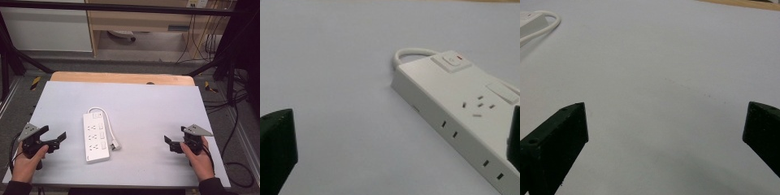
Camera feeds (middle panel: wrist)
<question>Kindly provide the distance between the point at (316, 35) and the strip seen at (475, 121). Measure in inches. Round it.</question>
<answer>8 inches</answer>
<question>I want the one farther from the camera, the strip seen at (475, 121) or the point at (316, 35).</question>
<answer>the point at (316, 35)</answer>
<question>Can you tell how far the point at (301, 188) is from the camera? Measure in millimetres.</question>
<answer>146 millimetres</answer>
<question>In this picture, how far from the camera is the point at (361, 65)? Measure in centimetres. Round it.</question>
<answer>26 centimetres</answer>
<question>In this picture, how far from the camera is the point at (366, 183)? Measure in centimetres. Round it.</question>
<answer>16 centimetres</answer>
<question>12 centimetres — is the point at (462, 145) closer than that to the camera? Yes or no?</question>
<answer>no</answer>
